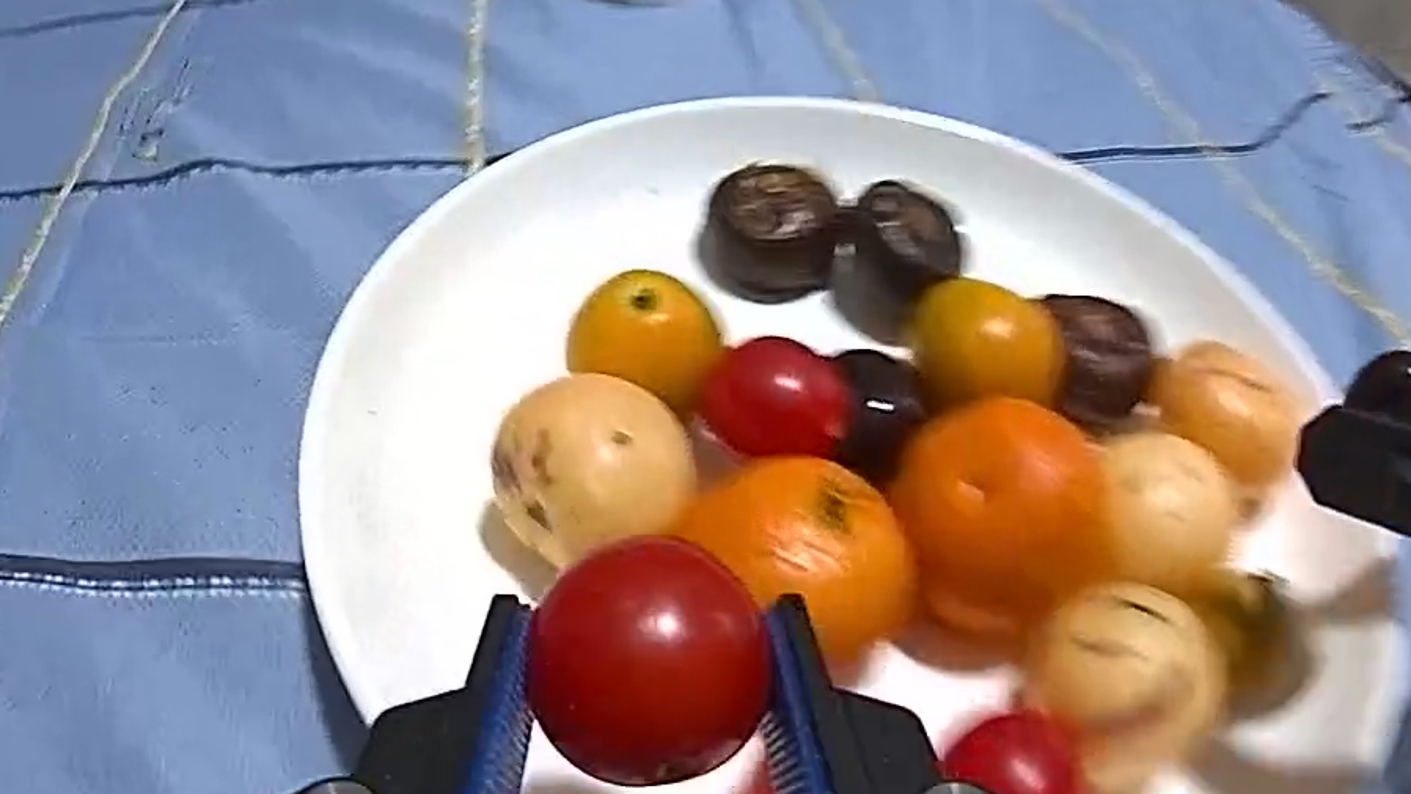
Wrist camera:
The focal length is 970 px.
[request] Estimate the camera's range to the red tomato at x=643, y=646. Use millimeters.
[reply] 104mm
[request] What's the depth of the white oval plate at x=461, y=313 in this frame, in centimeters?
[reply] 23.3cm
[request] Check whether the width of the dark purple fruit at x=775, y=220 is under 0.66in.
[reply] No
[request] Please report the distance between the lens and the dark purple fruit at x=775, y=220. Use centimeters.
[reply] 25.6cm
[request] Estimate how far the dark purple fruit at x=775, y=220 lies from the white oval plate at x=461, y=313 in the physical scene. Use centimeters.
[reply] 8.8cm
